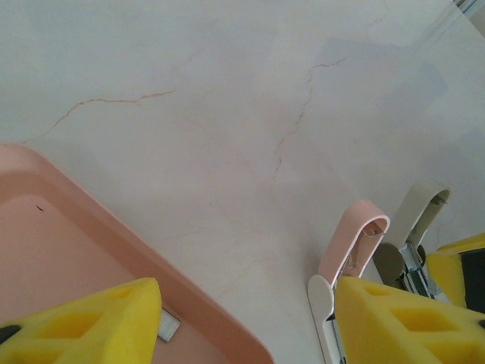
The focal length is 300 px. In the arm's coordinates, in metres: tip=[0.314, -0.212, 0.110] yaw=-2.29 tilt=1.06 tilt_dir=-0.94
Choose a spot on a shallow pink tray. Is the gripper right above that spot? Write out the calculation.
Shallow pink tray: at (68, 250)
Spot straight below the gripper: (201, 320)
Offset right in the image ≈ -0.072 m
Offset up in the image ≈ 0.035 m
Image right, in the arm's axes = (cos(yaw), sin(yaw)) = (cos(-2.29), sin(-2.29)) = (-0.659, -0.752)
Image up, in the arm's axes = (-sin(yaw), cos(yaw)) = (0.752, -0.659)
Move = offset right × image right + offset up × image up = -0.072 × (-0.659, -0.752) + 0.035 × (0.752, -0.659) = (0.074, 0.031) m
New position = tip + move = (0.314, -0.212) + (0.074, 0.031) = (0.388, -0.181) m
Distance to move = √(0.074² + 0.031²) = 0.080 m
Lined up (within 0.02 m)? 0.080 ≥ 0.02, so no
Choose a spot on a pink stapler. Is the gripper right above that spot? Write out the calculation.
Pink stapler: at (362, 227)
Spot straight below the gripper: (201, 320)
Offset right in the image ≈ 0.077 m
Offset up in the image ≈ 0.045 m
Image right, in the arm's axes = (cos(yaw), sin(yaw)) = (cos(-2.29), sin(-2.29)) = (-0.659, -0.752)
Image up, in the arm's axes = (-sin(yaw), cos(yaw)) = (0.752, -0.659)
Move = offset right × image right + offset up × image up = 0.077 × (-0.659, -0.752) + 0.045 × (0.752, -0.659) = (-0.017, -0.088) m
New position = tip + move = (0.314, -0.212) + (-0.017, -0.088) = (0.297, -0.300) m
Distance to move = √((-0.017)² + (-0.088)²) = 0.090 m
Lined up (within 0.02 m)? 0.090 ≥ 0.02, so no
